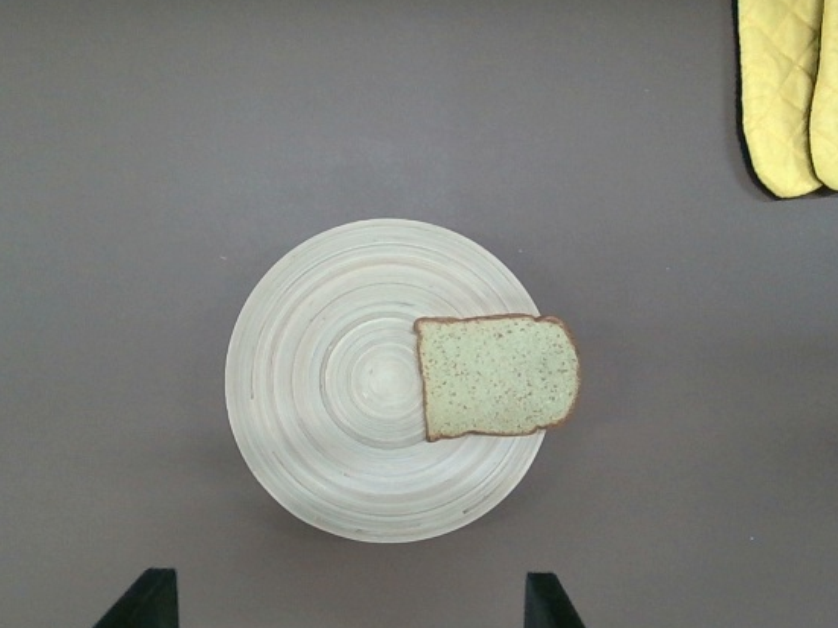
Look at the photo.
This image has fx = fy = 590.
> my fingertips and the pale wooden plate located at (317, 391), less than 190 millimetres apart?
no
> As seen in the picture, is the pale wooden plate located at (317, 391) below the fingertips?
no
